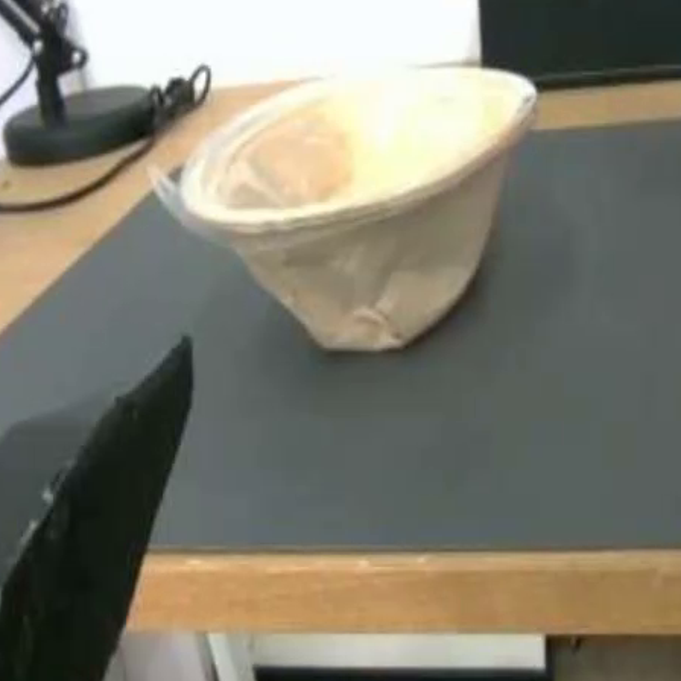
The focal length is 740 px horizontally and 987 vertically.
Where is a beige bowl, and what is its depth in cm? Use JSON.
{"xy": [359, 219], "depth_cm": 26.6}
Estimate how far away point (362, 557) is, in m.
0.242
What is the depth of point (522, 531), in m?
0.240
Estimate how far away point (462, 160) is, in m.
0.285
